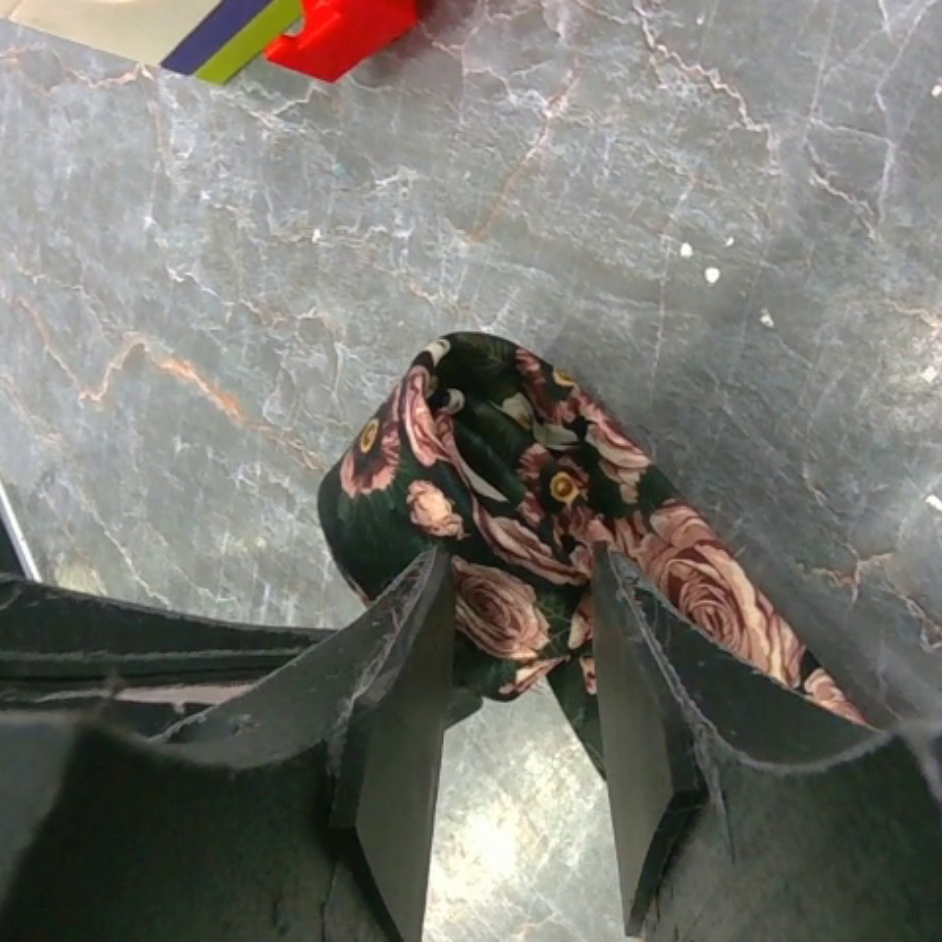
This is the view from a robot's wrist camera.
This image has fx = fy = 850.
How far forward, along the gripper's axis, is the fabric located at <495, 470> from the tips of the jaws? roughly 12 millimetres
